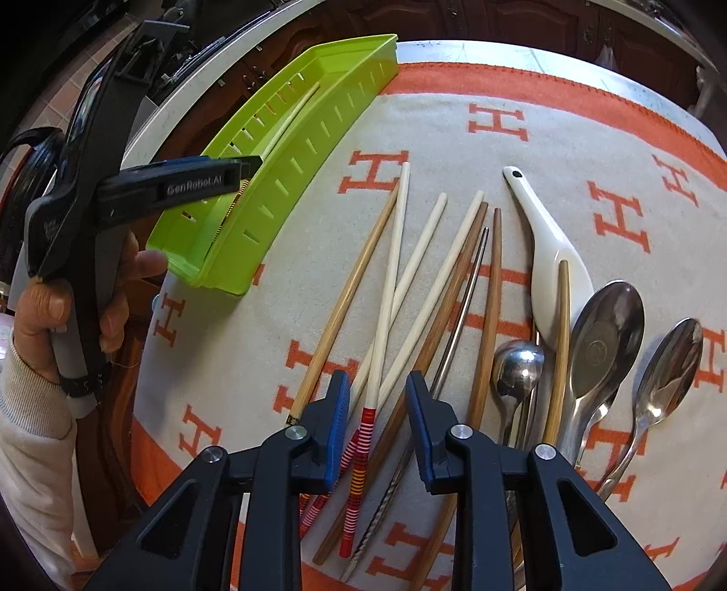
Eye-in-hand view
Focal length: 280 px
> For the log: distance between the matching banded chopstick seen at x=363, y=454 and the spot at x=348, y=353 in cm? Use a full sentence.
The distance of the matching banded chopstick seen at x=363, y=454 from the spot at x=348, y=353 is about 5.5 cm.
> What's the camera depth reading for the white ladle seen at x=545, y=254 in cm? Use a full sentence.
From where the picture was taken, the white ladle seen at x=545, y=254 is about 11.7 cm away.
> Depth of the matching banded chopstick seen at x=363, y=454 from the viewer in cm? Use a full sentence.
Looking through the camera, the matching banded chopstick seen at x=363, y=454 is about 12.9 cm away.
